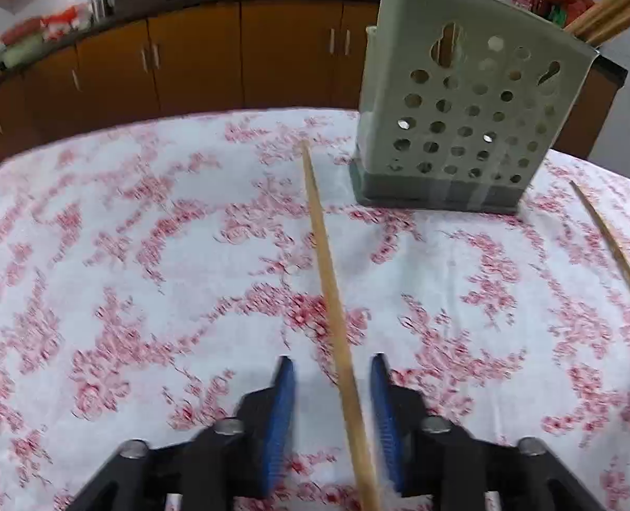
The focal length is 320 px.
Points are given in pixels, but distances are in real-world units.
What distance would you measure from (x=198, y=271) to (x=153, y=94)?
4.454ft

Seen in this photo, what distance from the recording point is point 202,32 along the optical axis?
3.183 feet

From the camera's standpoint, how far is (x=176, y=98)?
1170 millimetres

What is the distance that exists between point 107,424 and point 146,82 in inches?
55.81

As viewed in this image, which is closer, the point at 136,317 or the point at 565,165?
the point at 136,317

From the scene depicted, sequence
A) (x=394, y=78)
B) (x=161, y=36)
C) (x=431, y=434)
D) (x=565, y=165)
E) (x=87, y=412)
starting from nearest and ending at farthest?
(x=431, y=434) → (x=87, y=412) → (x=394, y=78) → (x=565, y=165) → (x=161, y=36)

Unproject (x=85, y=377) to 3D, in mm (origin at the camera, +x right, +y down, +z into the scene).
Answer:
(-109, 54, 116)

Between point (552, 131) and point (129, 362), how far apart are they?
0.271 m

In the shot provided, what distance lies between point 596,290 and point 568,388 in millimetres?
94

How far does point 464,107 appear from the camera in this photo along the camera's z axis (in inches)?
5.90

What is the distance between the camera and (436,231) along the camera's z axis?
189 mm

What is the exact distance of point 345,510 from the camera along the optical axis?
0.089 m

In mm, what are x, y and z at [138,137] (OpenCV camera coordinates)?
(-167, -114, 259)

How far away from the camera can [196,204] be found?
19.7 centimetres

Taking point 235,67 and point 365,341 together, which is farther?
point 235,67

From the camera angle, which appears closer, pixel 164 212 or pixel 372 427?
pixel 372 427

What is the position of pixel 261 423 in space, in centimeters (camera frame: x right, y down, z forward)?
(-1.5, 4.5, 7.8)

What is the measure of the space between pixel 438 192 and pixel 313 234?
0.087m

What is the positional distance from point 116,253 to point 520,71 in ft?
0.822

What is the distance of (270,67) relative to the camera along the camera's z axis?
1122mm

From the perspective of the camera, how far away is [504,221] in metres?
0.203

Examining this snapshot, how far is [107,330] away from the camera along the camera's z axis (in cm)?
13.4

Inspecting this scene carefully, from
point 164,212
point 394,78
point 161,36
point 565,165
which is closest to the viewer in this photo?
point 394,78
